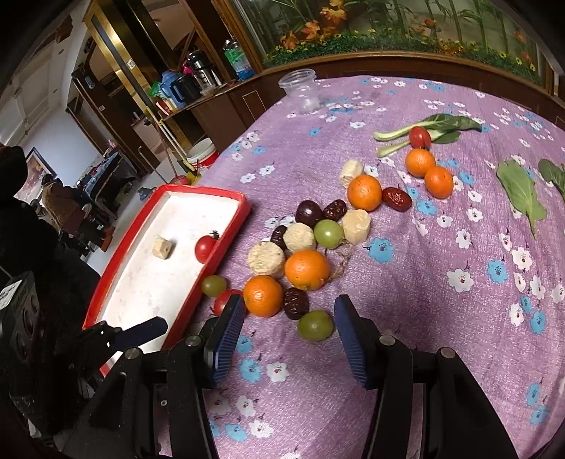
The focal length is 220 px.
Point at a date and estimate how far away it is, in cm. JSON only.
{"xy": [295, 302], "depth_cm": 17.2}
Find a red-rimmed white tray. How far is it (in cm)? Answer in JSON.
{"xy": [117, 254], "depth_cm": 27.9}
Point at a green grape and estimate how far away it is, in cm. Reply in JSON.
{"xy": [315, 325], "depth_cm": 15.1}
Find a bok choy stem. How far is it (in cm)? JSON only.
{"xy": [429, 126], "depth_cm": 23.4}
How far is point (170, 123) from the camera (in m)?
1.56
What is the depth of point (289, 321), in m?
0.18
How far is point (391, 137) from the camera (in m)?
0.26
